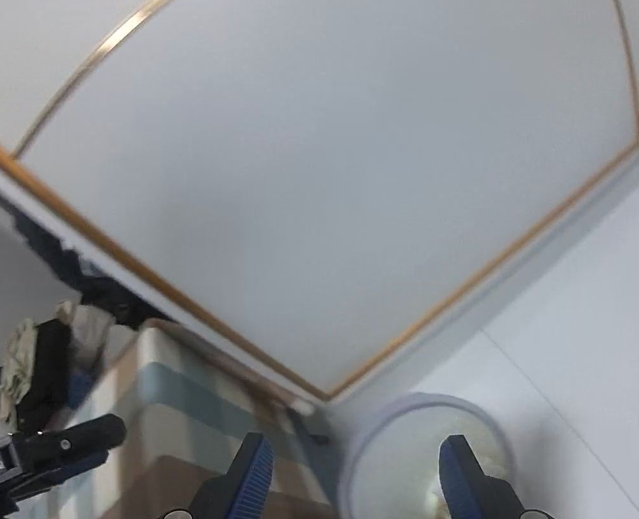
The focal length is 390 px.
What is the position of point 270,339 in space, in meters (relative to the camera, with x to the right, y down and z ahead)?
(-0.065, 0.103, 0.504)

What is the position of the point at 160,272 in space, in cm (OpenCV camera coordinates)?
(-17.0, 0.8, 40.2)

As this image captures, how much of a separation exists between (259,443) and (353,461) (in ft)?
1.179

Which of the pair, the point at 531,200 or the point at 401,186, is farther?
the point at 531,200

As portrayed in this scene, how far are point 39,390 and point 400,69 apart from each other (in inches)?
58.02

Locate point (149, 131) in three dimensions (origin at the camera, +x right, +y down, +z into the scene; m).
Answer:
(-0.156, -0.124, 0.330)

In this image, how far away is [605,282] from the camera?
56.2 centimetres

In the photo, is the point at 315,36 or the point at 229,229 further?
the point at 229,229

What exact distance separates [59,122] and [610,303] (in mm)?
787

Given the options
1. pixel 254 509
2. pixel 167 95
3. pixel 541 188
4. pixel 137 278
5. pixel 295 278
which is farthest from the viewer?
pixel 541 188

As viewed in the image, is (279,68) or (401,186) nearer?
(279,68)

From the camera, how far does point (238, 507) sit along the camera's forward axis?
76 mm

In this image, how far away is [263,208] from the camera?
412 millimetres

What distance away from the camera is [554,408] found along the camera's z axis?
49.5 centimetres

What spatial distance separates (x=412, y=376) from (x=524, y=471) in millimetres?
257

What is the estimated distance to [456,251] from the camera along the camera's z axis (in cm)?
54.4

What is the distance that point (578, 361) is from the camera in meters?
0.515

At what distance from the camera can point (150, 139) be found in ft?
1.096

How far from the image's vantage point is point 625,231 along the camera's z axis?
59.0 centimetres

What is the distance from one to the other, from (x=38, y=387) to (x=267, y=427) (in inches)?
46.10

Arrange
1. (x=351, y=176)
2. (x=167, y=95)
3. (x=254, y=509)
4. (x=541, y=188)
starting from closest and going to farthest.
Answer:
(x=254, y=509)
(x=167, y=95)
(x=351, y=176)
(x=541, y=188)

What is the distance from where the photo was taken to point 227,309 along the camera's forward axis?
45.6cm

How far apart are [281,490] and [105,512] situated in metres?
0.205
